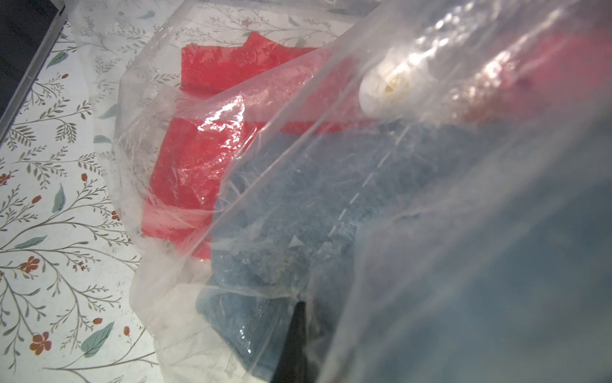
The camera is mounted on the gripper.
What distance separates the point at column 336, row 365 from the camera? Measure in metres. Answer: Around 0.115 m.
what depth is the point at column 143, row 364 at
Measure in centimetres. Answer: Around 20.9 cm.
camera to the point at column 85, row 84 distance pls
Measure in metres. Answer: Around 0.291 m.
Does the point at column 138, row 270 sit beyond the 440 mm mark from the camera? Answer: No.
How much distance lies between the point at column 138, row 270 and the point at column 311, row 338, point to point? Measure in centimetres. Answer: Around 24.6 cm.
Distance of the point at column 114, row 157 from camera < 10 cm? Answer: No.
